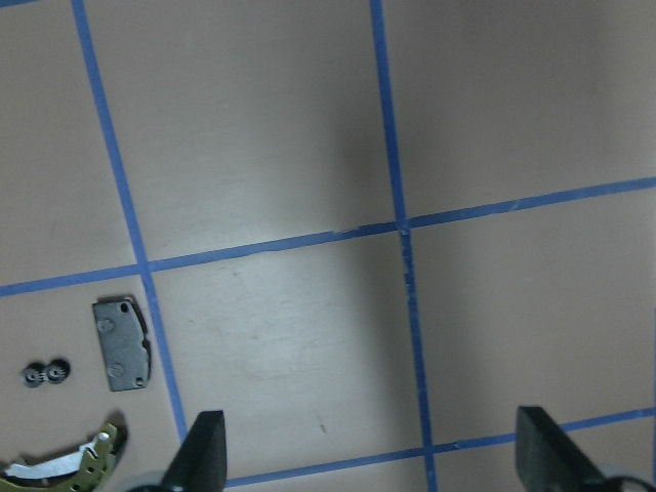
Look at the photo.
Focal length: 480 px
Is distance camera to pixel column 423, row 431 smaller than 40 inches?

yep

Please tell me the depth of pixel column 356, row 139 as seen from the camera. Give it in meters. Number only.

0.418

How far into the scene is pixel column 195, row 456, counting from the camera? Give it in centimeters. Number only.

11.7

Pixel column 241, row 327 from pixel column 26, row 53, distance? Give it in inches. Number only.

11.7

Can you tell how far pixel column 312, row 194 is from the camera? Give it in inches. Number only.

16.8

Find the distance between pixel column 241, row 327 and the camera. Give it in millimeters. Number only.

453

